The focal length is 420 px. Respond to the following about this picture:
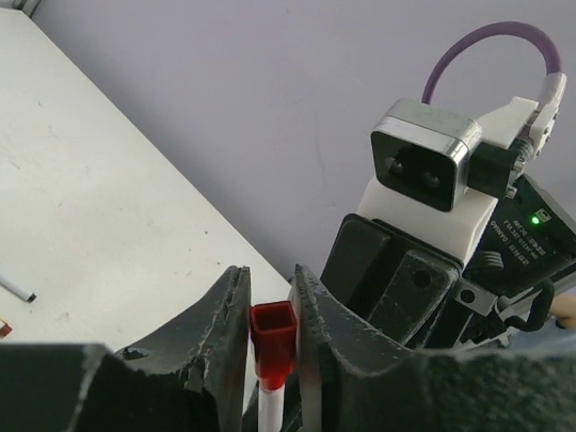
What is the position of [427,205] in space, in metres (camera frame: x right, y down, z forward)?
(0.065, -0.005, 0.198)

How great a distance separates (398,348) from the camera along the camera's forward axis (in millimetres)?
78

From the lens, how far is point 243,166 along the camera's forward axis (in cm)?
78.3

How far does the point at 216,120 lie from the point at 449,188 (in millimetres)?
640

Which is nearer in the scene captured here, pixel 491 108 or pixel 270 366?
pixel 270 366

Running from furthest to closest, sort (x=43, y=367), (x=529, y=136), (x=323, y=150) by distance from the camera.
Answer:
(x=323, y=150)
(x=529, y=136)
(x=43, y=367)

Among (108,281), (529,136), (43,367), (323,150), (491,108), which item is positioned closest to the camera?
(43,367)

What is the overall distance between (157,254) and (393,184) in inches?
17.77

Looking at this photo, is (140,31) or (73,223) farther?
(140,31)

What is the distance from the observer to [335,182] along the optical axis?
75.7cm

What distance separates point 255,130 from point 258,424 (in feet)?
2.11

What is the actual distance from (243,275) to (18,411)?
10.1 centimetres

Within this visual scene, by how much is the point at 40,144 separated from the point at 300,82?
0.41 meters

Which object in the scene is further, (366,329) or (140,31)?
(140,31)

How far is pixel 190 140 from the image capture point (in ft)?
2.58

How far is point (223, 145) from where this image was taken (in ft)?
2.55

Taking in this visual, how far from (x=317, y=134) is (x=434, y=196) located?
56.1cm

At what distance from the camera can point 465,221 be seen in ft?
0.63

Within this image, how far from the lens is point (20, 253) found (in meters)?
0.42

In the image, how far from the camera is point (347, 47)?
0.68 m

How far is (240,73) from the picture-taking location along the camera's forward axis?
0.73 meters

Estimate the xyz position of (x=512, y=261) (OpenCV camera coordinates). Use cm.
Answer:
(12.5, 2.6, 23.7)

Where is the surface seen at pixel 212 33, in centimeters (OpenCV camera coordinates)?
(-13.0, -31.4, 71.9)
